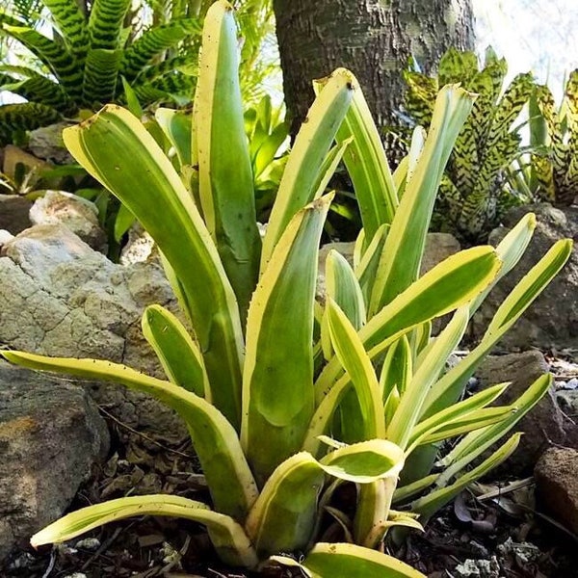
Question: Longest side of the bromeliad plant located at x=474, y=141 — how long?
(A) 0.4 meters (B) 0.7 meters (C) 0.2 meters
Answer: (A)

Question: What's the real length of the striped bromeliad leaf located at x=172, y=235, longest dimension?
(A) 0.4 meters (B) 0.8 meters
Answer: (A)

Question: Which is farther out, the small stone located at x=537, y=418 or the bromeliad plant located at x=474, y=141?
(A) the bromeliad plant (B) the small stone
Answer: (A)

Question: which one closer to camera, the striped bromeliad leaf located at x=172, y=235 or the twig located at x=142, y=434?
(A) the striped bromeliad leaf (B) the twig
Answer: (A)

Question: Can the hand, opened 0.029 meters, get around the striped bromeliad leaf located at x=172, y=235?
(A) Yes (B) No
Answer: (B)

